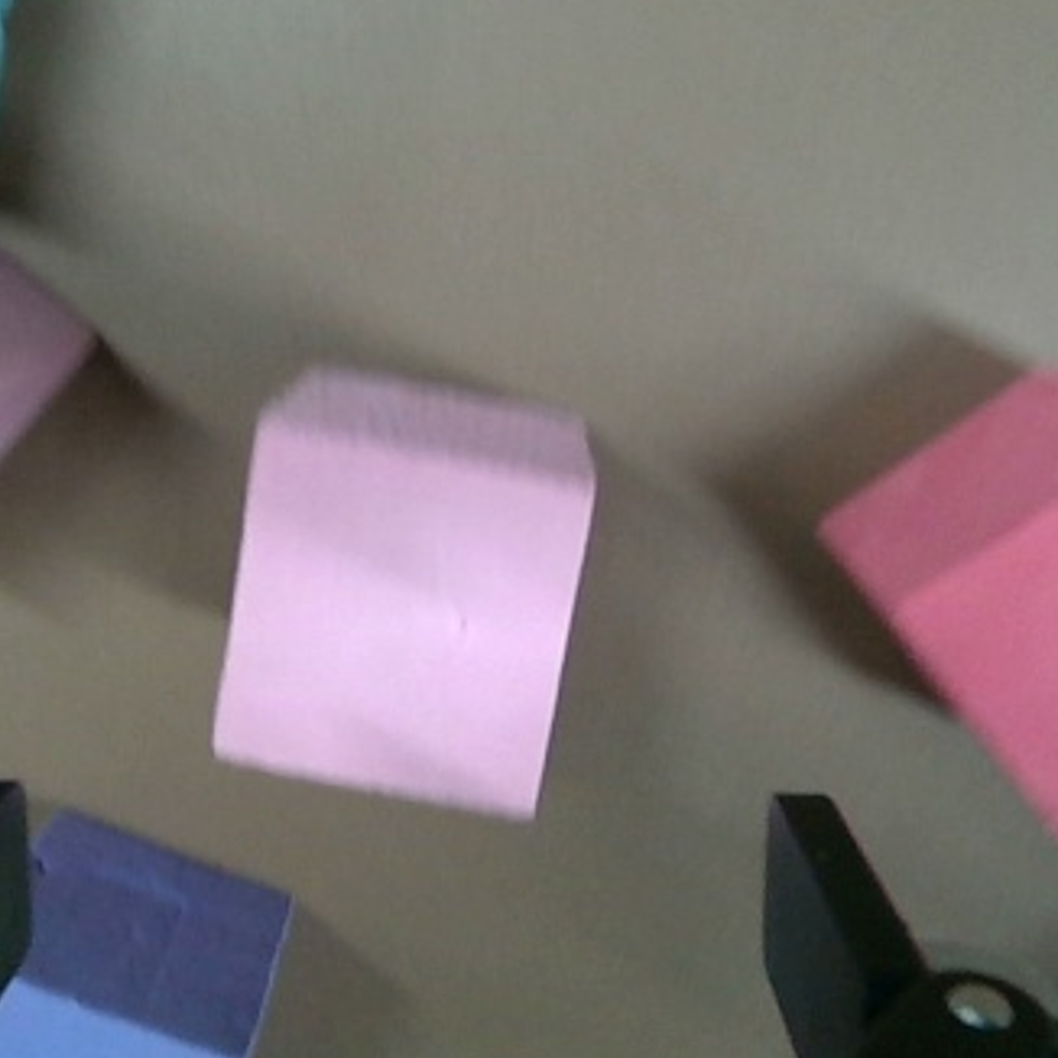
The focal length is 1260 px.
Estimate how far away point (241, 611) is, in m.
0.224
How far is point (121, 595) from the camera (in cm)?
28.7
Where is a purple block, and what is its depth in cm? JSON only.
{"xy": [413, 514], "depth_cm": 22.0}
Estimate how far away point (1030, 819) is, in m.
0.286
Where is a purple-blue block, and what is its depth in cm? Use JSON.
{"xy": [118, 1036], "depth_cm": 23.9}
